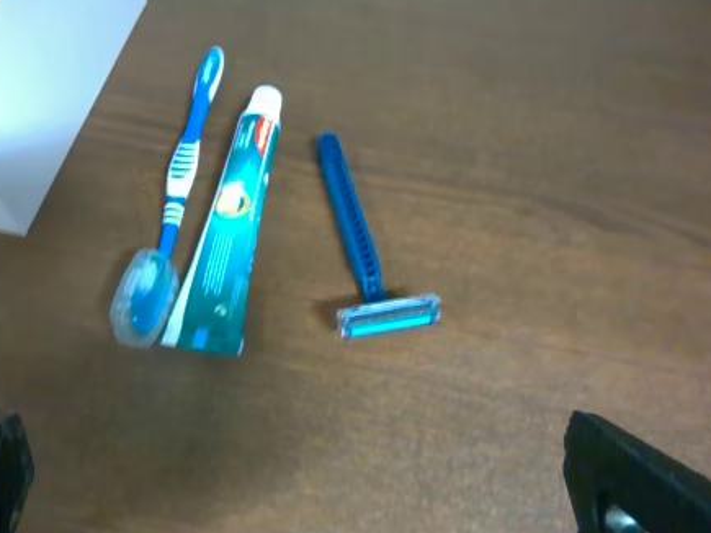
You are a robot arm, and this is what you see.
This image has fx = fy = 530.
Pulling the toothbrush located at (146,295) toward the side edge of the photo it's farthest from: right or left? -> right
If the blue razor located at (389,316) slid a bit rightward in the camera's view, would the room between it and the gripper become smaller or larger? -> larger
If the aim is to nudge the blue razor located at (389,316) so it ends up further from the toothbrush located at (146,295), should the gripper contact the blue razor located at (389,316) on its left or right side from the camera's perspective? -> left
